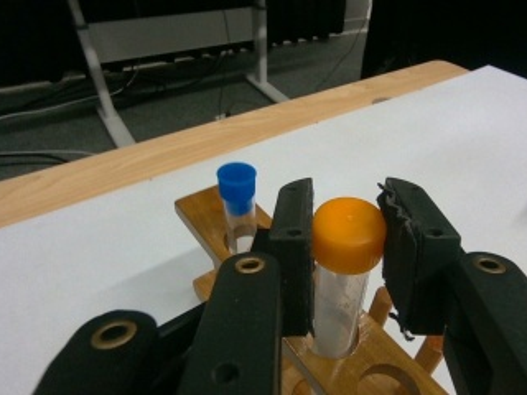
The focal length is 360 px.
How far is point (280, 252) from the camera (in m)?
0.076
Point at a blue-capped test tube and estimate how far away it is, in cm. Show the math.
Position in the image: (236, 173)
Edge pixels: (224, 207), (254, 207)
Size in the image = 254 − 224 = 30 px
True size ≈ 1.3 cm
Depth = focal length × true size / size in the image = 360 × 1.3 / 30 = 15.6 cm
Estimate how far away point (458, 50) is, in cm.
131.4
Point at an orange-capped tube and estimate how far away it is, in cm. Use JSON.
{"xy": [349, 227], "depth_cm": 9.0}
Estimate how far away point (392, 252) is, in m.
0.089
